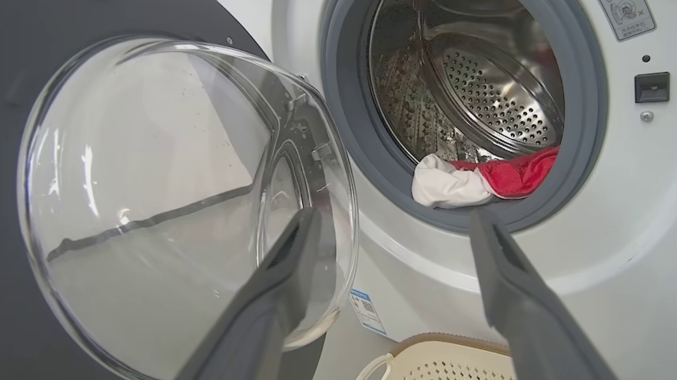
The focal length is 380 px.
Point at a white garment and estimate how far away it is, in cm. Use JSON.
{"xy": [446, 187], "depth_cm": 47.1}
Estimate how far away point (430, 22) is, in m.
0.68
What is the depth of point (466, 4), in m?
0.63
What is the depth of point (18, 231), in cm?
18.1
